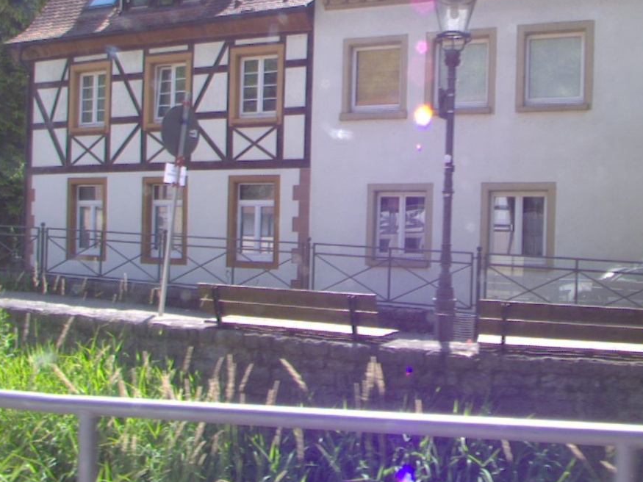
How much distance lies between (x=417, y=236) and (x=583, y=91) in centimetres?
417

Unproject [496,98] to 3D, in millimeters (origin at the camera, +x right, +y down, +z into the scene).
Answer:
(3308, -2608, 13384)

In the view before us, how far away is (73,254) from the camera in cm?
1833

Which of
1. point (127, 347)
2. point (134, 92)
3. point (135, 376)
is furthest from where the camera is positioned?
point (134, 92)

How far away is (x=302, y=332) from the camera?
726 centimetres

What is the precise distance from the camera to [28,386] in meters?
7.74

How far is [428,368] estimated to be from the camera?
6.47 meters

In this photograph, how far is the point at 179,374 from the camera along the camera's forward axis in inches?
303

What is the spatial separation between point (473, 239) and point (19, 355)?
26.6 feet

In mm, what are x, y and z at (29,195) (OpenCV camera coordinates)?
(-7206, -1076, 19076)

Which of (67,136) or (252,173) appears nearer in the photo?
(252,173)

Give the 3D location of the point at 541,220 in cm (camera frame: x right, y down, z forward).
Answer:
(421, -38, 1337)

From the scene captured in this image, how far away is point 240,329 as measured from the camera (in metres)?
7.48

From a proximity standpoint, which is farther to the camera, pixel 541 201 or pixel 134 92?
pixel 134 92

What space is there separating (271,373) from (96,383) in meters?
1.83

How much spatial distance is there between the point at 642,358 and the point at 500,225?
7586mm

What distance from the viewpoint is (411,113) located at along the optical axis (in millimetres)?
14156

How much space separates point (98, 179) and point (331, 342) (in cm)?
1245

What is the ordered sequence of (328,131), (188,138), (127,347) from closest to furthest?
(127,347) → (188,138) → (328,131)

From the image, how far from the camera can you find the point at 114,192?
1762cm

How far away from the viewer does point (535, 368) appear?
616 cm

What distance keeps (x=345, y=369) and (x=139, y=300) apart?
24.0 ft
